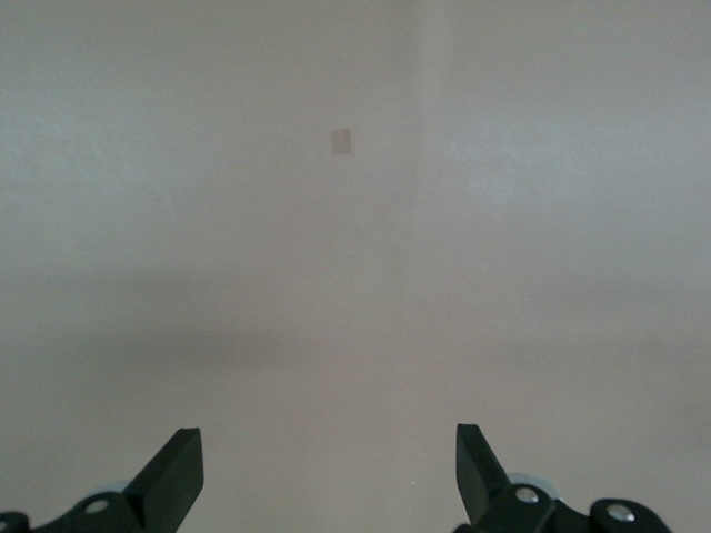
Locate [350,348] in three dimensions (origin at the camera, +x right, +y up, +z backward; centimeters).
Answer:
(-1.1, -10.1, -57.0)

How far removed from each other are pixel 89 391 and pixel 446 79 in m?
0.608

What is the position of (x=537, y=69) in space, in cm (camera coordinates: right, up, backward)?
(22.2, 25.2, -53.3)

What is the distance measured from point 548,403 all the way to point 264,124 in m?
0.529

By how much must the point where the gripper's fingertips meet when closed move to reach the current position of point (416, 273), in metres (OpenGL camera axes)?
(0.084, 0.059, -0.396)

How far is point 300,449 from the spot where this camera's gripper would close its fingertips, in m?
0.464

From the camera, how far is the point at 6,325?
1.784ft

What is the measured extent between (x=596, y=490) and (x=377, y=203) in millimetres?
519

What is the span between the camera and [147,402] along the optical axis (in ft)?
1.860

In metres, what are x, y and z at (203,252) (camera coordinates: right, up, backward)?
(-0.196, 0.024, -0.544)

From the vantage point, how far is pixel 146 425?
571 millimetres

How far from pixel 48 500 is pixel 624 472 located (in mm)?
804

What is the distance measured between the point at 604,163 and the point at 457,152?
0.640 ft

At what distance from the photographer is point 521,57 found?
1.738 ft

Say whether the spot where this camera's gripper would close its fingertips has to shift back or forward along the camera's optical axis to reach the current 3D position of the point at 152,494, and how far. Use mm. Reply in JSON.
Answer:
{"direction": "back", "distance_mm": 50}

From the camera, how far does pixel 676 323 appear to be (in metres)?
0.588

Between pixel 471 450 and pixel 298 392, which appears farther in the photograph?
pixel 298 392

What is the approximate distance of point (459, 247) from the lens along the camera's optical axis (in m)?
0.559

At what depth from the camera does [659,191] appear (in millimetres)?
562

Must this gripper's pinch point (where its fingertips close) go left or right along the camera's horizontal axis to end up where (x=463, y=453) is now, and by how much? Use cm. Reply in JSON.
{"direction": "right", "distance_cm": 4.4}

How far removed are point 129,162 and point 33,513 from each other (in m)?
0.490

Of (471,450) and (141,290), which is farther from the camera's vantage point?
(141,290)

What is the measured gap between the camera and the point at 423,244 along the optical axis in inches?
21.88

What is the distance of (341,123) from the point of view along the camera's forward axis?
53.0 cm

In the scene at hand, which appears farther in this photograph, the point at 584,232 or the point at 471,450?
the point at 584,232
